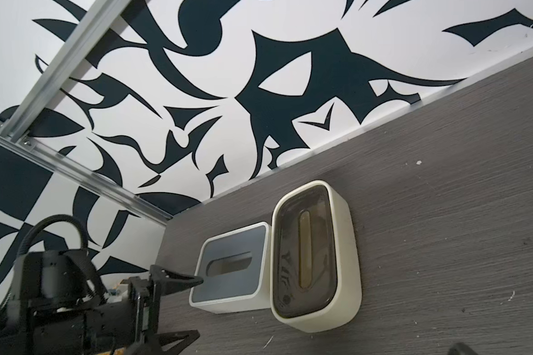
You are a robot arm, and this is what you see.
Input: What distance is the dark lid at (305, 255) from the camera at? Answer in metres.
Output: Maybe 0.441 m.
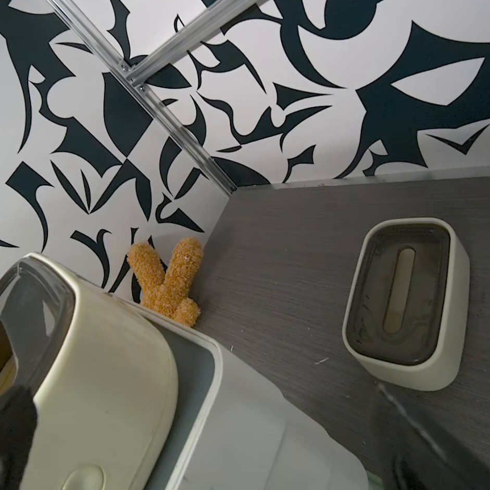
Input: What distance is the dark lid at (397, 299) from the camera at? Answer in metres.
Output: Maybe 0.448 m.
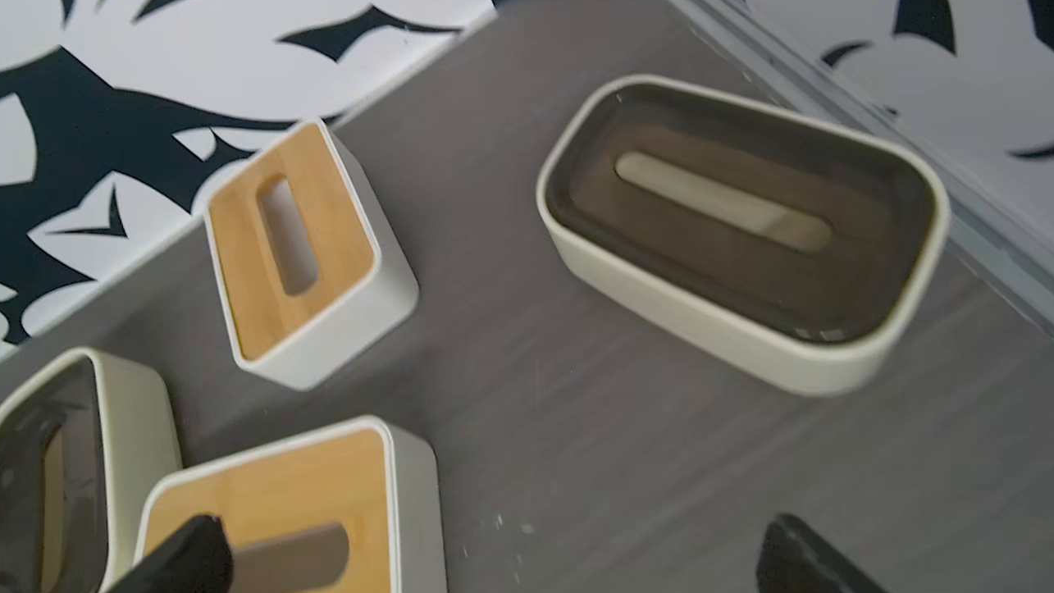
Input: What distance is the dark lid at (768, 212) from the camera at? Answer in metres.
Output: Maybe 0.284 m.
